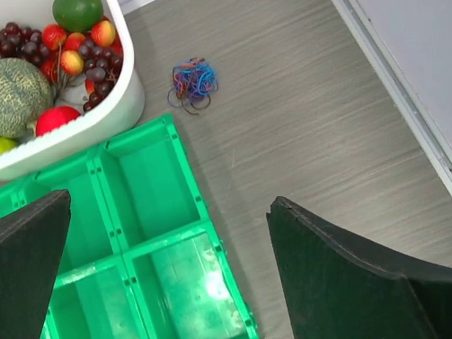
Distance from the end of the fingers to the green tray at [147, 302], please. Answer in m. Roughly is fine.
0.32
